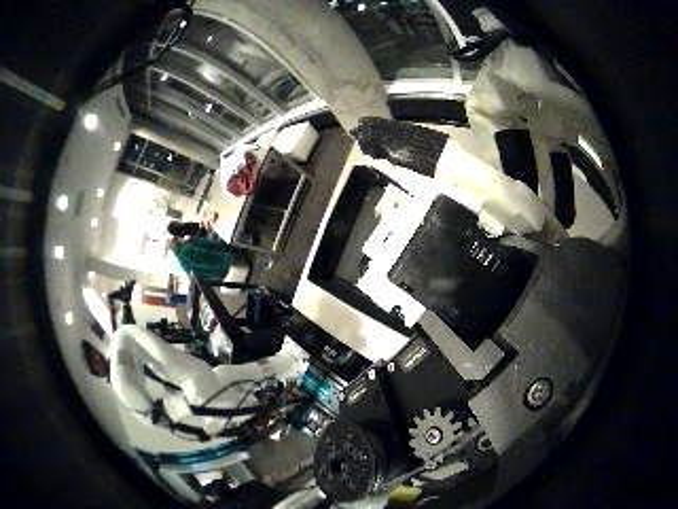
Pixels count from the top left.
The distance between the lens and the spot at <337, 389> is 0.43 meters.
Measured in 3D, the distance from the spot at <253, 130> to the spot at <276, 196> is 2.50 meters.
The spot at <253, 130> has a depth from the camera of 2.88 meters.
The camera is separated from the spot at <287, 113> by 2.10 meters.
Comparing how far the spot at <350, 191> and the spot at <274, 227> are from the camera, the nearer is the spot at <350, 191>.
